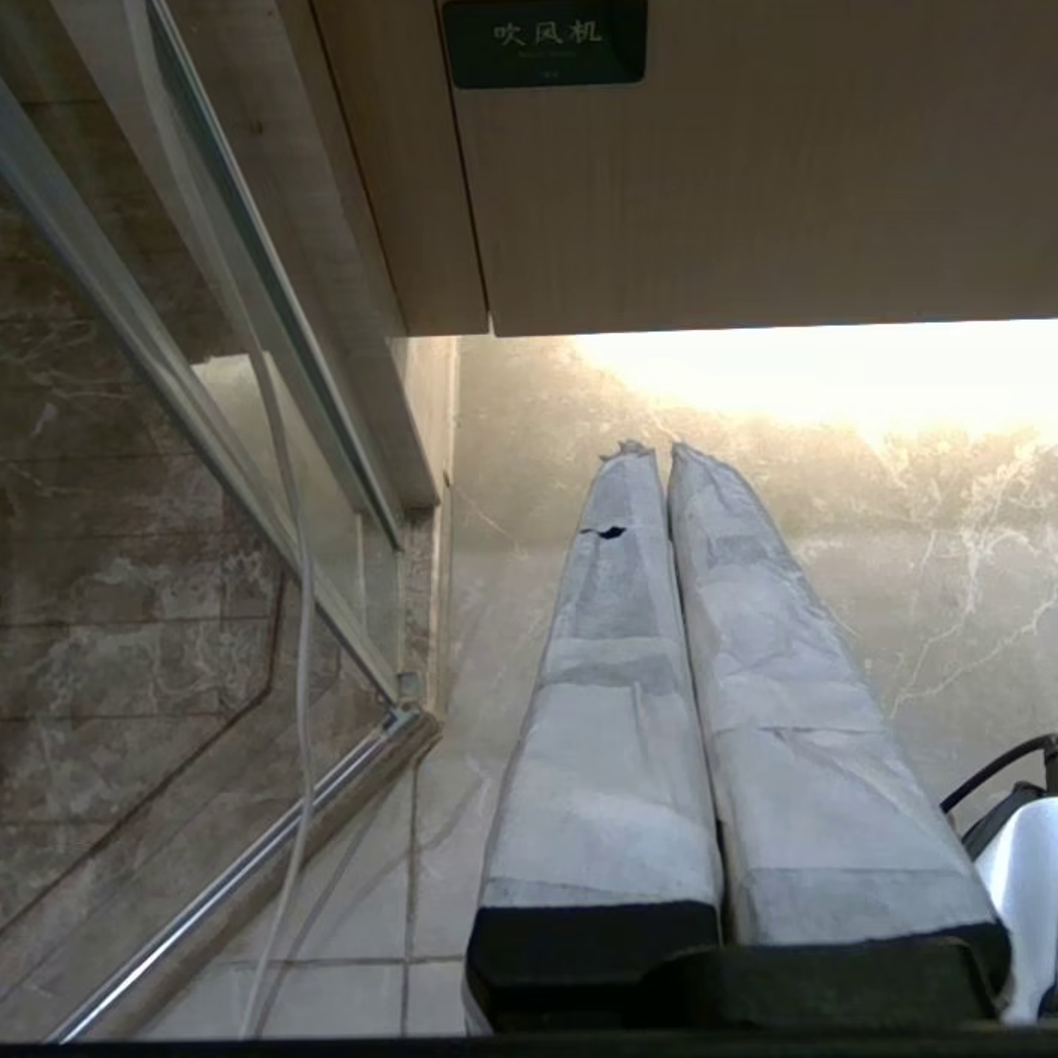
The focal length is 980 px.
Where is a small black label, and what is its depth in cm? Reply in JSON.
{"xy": [546, 38], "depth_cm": 45.5}
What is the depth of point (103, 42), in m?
0.30
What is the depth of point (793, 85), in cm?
48.4
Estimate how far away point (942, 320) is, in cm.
66.4
